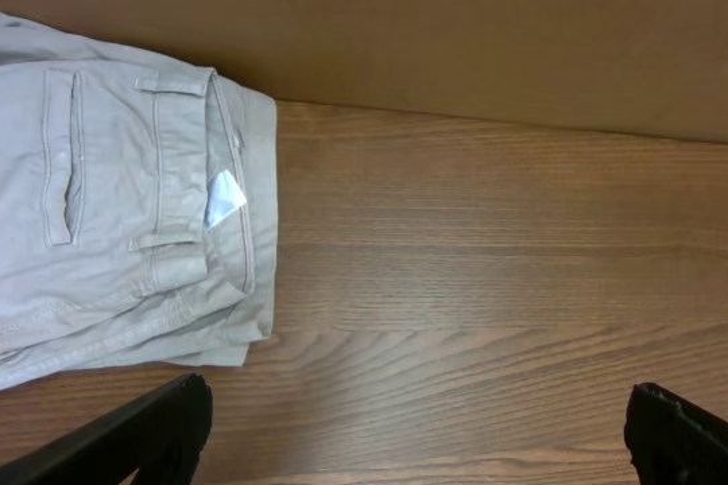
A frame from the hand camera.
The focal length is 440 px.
1. Estimate the distance from the camera to the white care tag at pixel (225, 201). Report lengths in centimeters.
39.1 cm
2. so is the white care tag at pixel (225, 201) left of the tool tip or what
Yes
